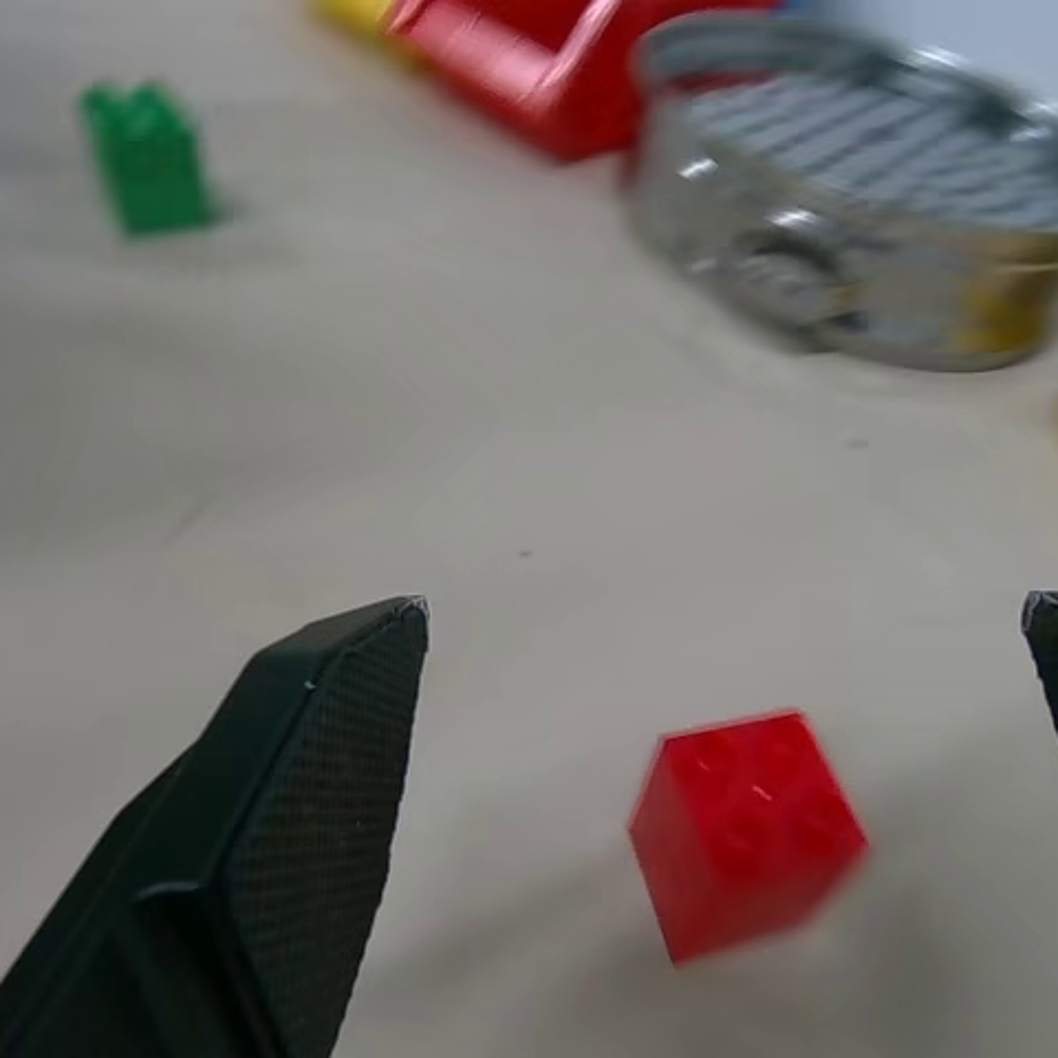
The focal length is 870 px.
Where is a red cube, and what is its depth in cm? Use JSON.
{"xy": [743, 829], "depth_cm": 14.1}
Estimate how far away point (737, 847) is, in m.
0.138
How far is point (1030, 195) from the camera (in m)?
0.382
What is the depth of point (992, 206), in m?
0.368
